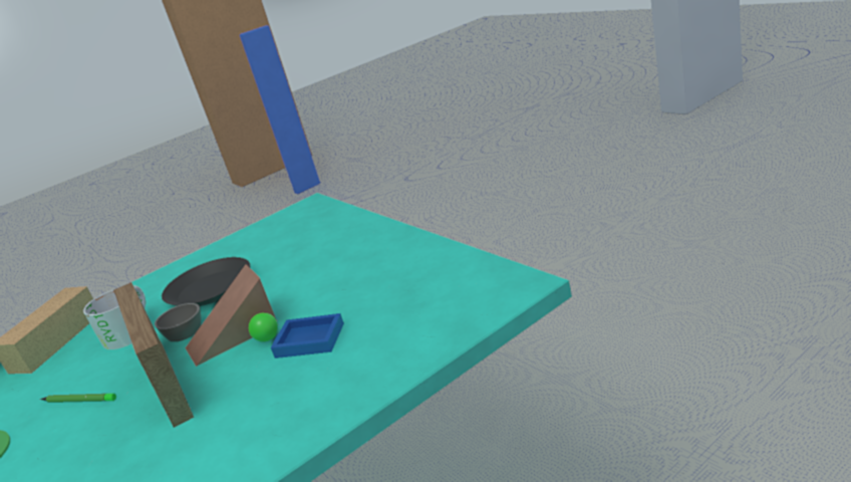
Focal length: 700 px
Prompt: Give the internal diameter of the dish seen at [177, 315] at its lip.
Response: 6 cm

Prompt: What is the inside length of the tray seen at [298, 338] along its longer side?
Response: 7 cm

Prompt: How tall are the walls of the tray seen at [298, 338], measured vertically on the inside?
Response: 1 cm

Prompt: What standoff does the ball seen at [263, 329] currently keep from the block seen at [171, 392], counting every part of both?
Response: 11 cm

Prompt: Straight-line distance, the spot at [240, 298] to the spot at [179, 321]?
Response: 16 cm

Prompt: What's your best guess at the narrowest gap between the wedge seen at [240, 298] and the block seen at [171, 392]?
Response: 3 cm

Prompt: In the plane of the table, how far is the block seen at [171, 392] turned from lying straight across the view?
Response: 60 deg

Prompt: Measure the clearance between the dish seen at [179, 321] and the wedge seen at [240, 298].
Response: 2 cm

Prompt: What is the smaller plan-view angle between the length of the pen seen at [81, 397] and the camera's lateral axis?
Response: 14 deg

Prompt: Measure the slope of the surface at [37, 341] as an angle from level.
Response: 90 deg

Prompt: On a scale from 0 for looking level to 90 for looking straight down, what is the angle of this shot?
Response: 25 deg

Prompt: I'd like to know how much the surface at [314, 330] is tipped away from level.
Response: 1 deg

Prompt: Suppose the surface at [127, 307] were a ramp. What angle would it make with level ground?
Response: 0 deg

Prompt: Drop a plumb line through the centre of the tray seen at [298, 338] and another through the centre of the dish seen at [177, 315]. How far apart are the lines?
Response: 24 cm

